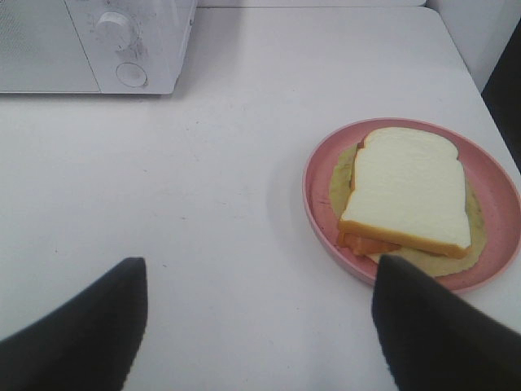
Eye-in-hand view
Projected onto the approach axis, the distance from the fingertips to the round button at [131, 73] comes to 16.2 in.
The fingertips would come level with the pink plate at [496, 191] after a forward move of 10.9 in.
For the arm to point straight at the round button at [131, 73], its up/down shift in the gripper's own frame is 0.6 in up.
